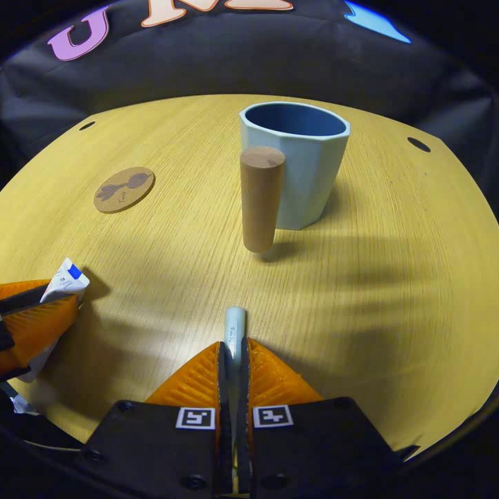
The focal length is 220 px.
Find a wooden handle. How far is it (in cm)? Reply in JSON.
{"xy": [263, 160], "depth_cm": 9.8}
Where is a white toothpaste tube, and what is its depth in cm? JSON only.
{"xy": [69, 283], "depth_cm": 15.6}
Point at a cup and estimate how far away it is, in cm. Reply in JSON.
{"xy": [291, 127], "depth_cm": 16.2}
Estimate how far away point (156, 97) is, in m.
0.449
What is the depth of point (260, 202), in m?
0.119
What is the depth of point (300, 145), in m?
0.112
